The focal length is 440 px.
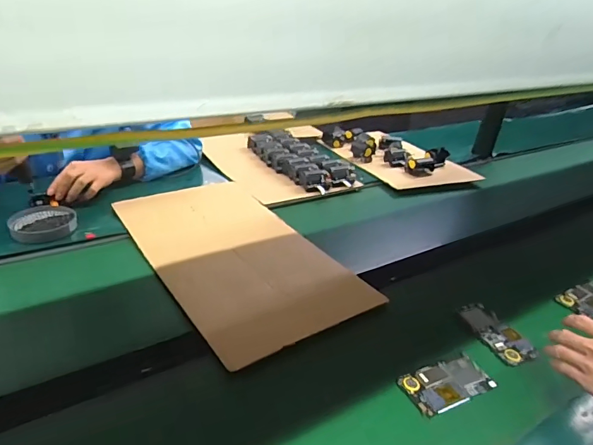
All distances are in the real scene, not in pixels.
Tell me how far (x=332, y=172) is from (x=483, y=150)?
2.014ft

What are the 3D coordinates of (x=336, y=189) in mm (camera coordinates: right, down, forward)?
(100, -83, 1105)

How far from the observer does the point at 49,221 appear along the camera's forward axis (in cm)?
80.6

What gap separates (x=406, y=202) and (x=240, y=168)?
0.441m

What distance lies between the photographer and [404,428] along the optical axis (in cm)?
52.8

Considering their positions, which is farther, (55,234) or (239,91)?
(239,91)

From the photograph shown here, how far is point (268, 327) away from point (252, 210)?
14.09 inches

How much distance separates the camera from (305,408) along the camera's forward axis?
0.640 meters

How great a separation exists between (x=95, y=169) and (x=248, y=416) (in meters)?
0.602

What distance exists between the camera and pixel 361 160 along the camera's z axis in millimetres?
1309

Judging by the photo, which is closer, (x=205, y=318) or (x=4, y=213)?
(x=205, y=318)

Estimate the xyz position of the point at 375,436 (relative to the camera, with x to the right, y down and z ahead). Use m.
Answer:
(0.092, 0.249, 0.517)

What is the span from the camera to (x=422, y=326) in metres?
0.693

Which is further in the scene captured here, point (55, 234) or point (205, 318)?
point (55, 234)

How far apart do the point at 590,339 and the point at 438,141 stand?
39.95 inches

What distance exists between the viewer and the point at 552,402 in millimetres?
593

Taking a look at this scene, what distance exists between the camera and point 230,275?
29.60 inches

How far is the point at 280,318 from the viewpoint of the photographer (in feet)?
2.216

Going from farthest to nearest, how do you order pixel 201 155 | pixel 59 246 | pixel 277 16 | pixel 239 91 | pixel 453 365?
pixel 201 155 → pixel 239 91 → pixel 277 16 → pixel 59 246 → pixel 453 365

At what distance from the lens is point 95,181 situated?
3.003 feet

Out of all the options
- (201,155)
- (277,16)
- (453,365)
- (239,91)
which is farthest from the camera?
(201,155)

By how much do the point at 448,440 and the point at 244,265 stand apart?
0.419 m

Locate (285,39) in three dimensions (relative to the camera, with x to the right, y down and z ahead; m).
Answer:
(-0.022, -0.368, 0.884)
